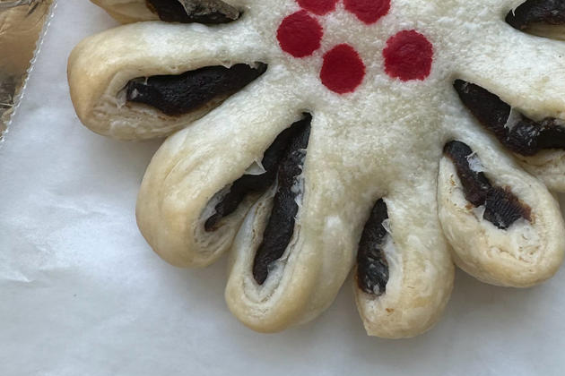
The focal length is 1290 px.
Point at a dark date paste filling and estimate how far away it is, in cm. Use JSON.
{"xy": [282, 205], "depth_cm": 19.9}
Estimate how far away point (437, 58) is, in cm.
19.8
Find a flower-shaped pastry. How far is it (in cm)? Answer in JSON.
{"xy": [369, 32], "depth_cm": 19.8}
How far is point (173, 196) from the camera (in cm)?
19.6
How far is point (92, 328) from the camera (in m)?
0.210
